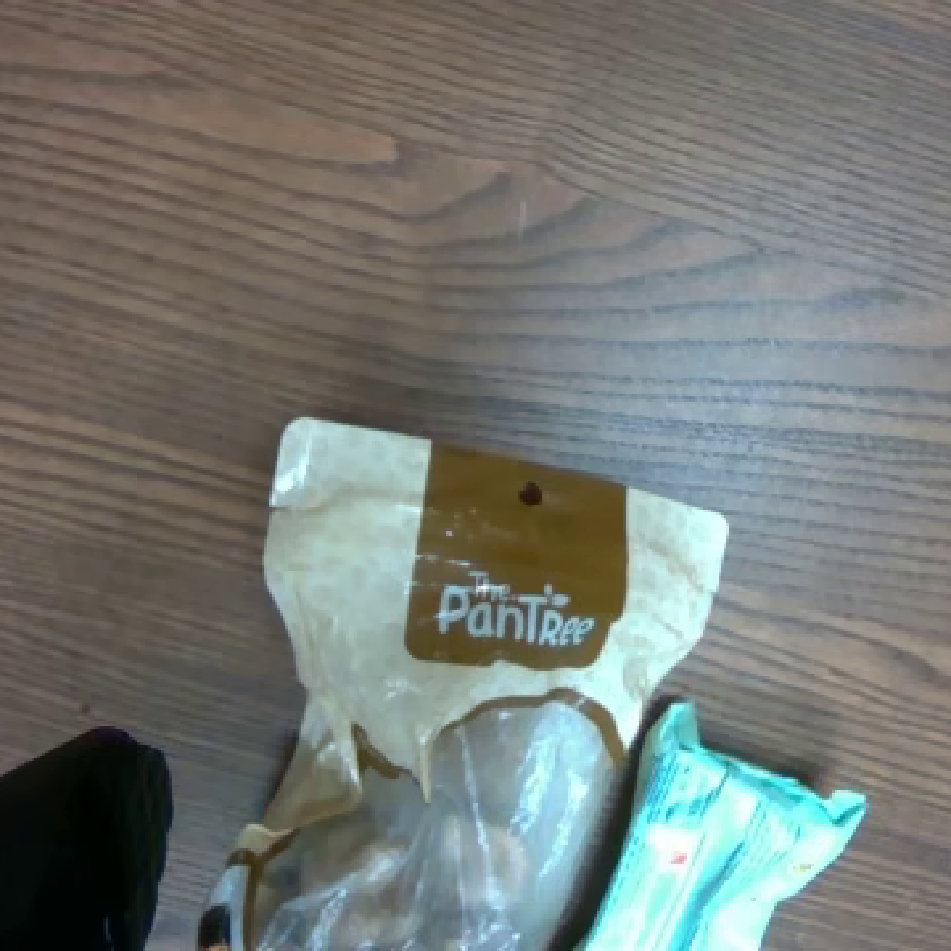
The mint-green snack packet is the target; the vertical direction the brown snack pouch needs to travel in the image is down.
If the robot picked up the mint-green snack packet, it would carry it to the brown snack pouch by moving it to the left in the frame.
